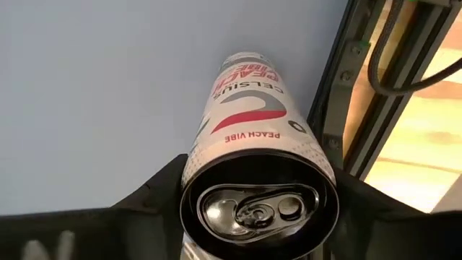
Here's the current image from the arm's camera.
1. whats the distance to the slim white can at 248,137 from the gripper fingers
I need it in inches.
1.5 inches
